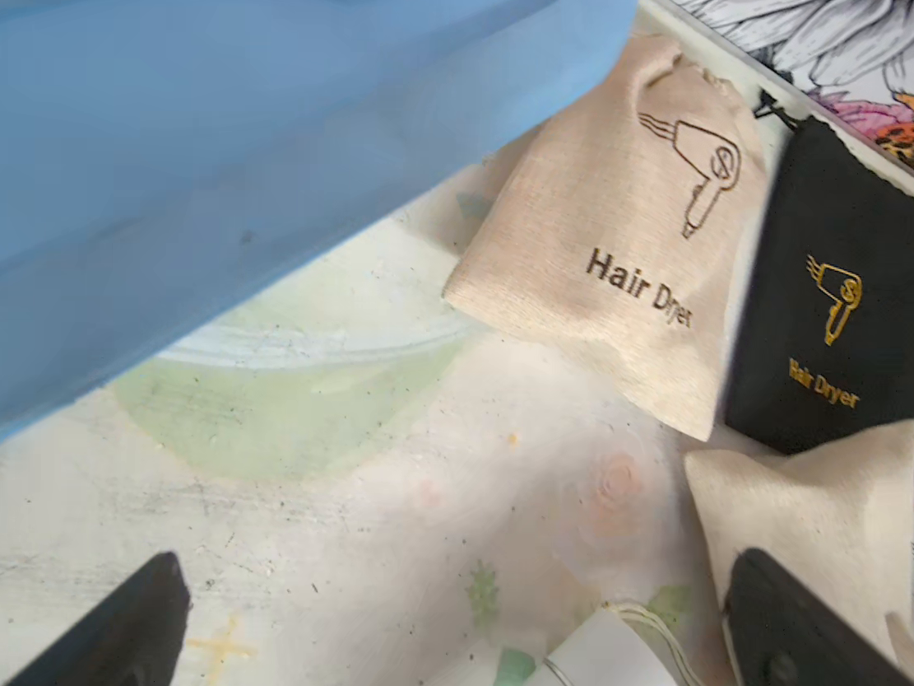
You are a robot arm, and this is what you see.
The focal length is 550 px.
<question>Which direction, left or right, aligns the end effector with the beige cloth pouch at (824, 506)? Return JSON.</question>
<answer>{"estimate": "right"}</answer>
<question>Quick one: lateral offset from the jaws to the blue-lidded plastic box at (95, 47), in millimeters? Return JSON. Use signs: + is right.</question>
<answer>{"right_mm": -70}</answer>
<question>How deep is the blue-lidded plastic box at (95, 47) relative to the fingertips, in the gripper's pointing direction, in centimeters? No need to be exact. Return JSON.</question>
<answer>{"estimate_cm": 5}</answer>
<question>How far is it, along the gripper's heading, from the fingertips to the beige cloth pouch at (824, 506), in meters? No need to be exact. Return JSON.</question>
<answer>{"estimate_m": 0.19}</answer>
